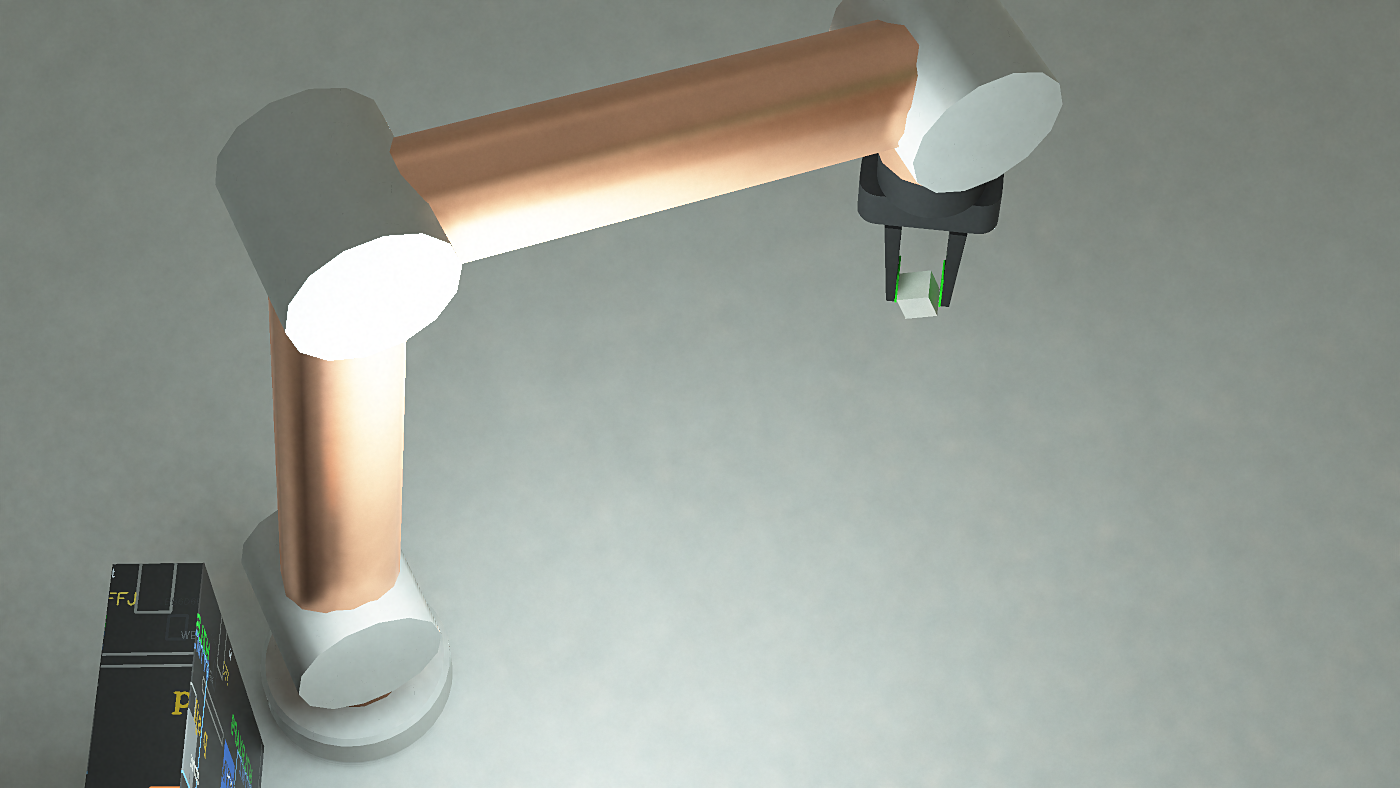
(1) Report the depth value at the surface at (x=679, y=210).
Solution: Around 2.11 m
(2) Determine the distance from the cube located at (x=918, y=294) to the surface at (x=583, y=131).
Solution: Around 0.41 m
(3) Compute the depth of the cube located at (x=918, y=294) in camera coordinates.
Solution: Around 1.78 m
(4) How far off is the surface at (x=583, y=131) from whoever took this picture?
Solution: Around 1.45 m
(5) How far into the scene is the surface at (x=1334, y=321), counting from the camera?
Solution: Around 2.05 m
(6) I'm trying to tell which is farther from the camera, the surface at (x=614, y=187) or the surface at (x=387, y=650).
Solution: The surface at (x=387, y=650)
